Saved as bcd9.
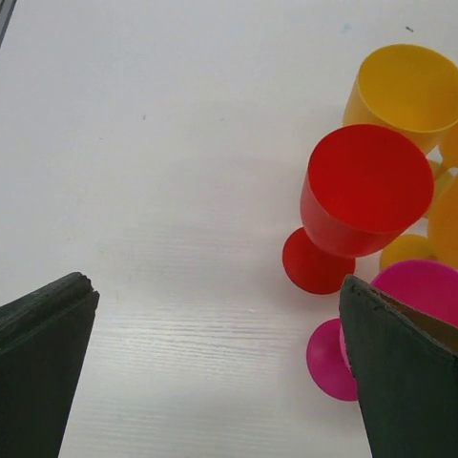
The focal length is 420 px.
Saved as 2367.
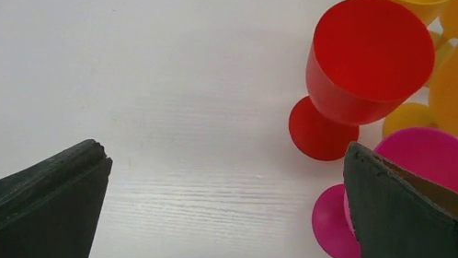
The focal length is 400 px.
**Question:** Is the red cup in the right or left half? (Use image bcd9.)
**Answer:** right

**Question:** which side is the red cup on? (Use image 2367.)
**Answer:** right

